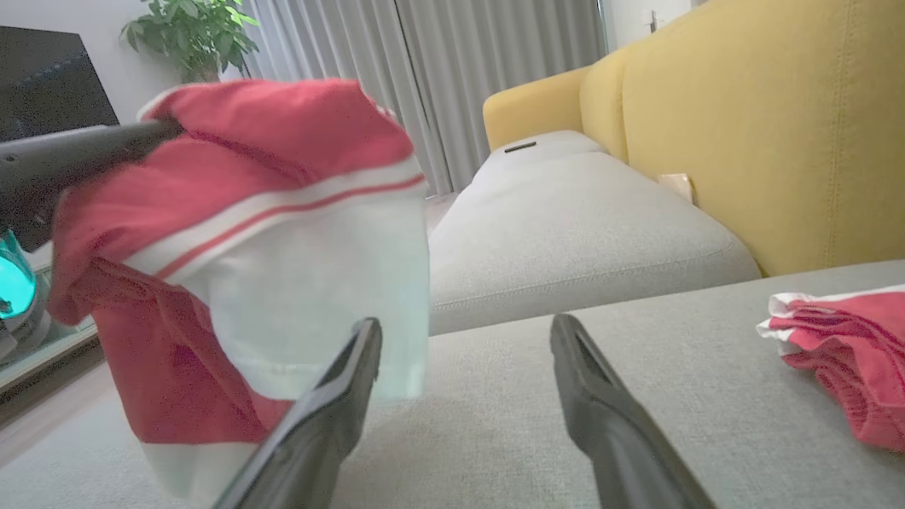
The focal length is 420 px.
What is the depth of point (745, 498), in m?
0.19
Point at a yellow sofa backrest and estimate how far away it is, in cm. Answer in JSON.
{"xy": [810, 94], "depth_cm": 44.2}
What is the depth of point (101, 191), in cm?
17.3
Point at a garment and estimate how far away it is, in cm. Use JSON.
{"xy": [238, 243], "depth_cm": 17.3}
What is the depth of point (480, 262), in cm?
68.1
